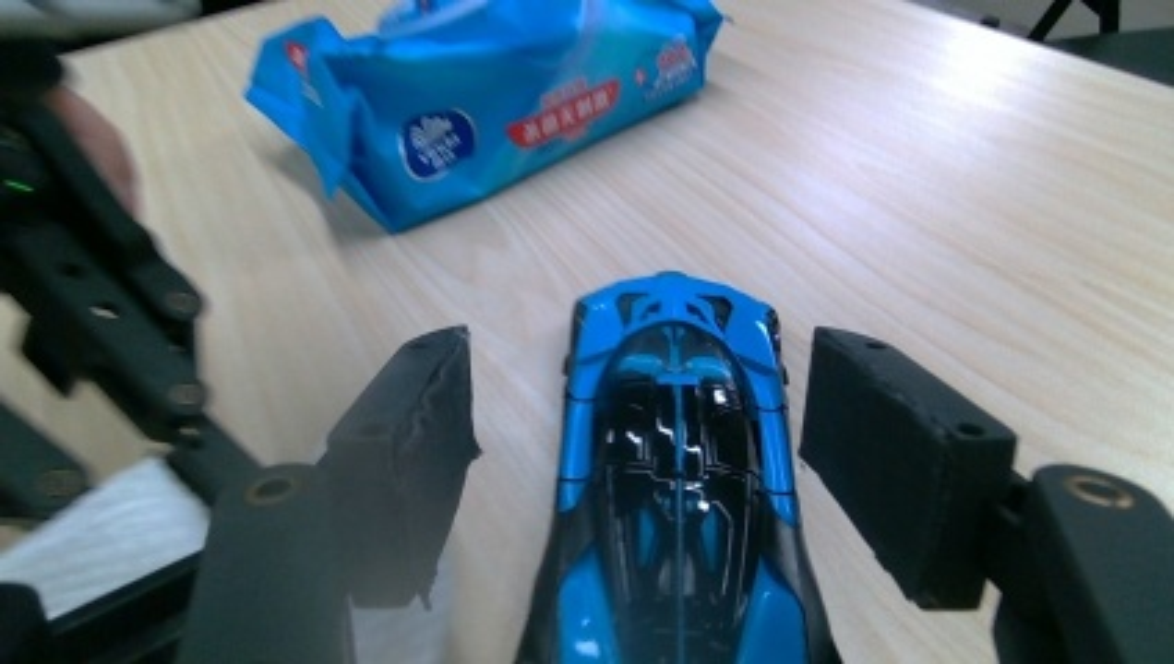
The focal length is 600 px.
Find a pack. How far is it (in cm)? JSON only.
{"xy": [485, 95], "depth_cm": 25.0}
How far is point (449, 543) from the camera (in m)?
0.17
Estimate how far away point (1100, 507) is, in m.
0.05
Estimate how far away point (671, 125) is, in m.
0.31
